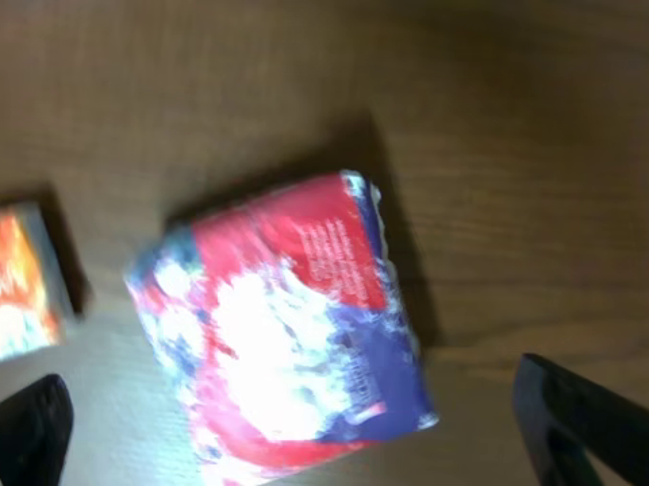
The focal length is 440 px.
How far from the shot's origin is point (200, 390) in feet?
0.657

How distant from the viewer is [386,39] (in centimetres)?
24.4

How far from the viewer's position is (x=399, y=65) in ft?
0.811

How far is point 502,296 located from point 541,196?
6.2cm

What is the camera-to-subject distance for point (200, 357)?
0.198 meters

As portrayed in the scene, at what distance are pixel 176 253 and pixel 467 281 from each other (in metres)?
0.169

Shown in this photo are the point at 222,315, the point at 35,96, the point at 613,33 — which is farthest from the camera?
the point at 613,33

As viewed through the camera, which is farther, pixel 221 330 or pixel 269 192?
pixel 269 192

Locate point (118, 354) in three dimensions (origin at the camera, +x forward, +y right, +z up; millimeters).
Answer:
(253, -125, -68)

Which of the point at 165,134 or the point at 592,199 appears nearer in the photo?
the point at 165,134

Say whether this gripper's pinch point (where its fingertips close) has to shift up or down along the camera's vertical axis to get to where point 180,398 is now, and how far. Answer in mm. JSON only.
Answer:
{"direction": "down", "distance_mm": 39}

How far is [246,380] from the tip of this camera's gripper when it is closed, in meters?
0.114

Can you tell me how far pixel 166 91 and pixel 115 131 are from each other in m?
0.037

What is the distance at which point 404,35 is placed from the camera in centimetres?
24.5

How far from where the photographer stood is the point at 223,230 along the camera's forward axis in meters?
0.196

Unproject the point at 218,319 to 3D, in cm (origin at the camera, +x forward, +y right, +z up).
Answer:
(19.6, -4.9, -3.5)

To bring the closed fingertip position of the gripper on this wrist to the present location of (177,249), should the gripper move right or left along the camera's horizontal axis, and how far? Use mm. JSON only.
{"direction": "left", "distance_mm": 57}

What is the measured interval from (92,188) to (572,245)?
281mm

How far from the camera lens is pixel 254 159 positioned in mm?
246

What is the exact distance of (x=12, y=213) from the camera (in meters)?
0.214

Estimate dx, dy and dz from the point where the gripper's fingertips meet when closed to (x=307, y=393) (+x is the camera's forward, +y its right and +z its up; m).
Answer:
(0.111, 0.002, -0.036)

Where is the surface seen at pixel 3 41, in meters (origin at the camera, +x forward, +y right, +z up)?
(0.222, -0.177, 0.112)

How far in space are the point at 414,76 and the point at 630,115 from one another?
125mm

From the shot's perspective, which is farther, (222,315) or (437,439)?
(437,439)

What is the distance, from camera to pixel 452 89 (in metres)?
0.252

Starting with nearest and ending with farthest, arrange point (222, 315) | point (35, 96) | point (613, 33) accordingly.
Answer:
point (222, 315)
point (35, 96)
point (613, 33)

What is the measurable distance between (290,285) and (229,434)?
3.09 inches
